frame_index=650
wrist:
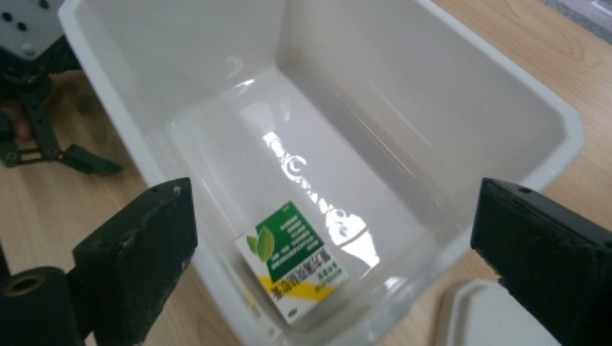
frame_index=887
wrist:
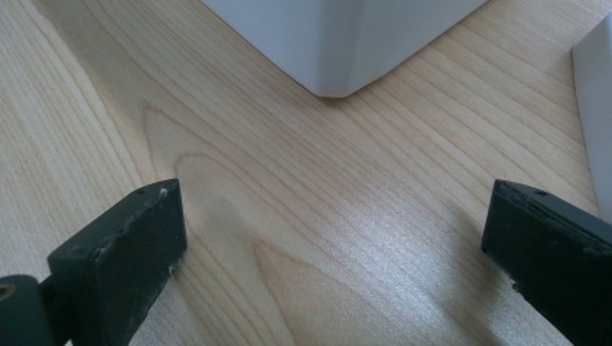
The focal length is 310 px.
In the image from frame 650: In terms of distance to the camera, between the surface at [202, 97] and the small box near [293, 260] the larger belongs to the surface at [202, 97].
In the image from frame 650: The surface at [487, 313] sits 21 cm from the camera.
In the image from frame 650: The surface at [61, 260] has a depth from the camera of 24 cm.
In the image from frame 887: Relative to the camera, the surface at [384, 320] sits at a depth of 9 cm.
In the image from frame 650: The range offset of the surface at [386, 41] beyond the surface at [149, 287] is 17 cm.
